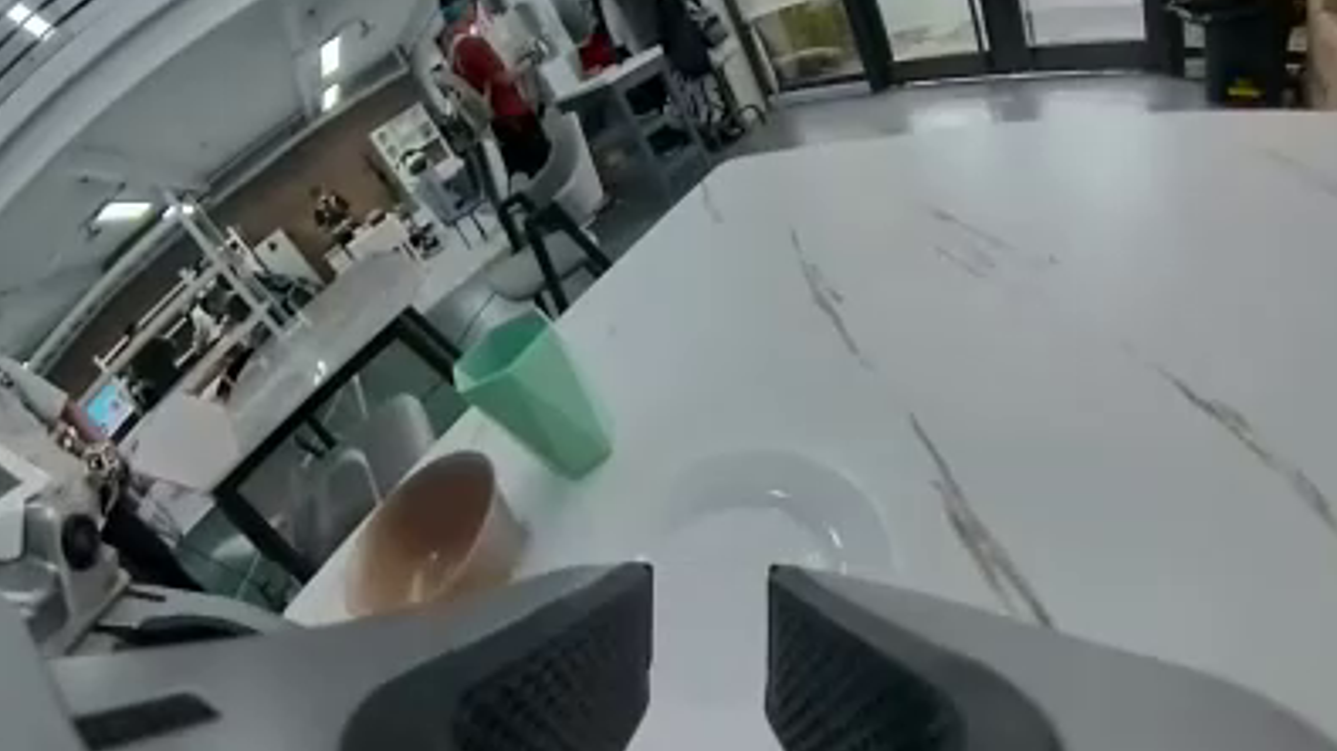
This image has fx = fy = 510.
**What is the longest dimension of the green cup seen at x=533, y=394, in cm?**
10.3 cm.

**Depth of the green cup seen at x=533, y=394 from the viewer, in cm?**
27.1 cm.

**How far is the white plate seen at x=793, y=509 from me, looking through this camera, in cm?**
23.4 cm.

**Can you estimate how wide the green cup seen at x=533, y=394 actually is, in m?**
0.054 m.

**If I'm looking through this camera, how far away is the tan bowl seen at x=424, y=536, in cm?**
29.3 cm.

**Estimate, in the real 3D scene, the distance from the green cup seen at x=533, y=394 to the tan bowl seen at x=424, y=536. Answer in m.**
0.136 m.

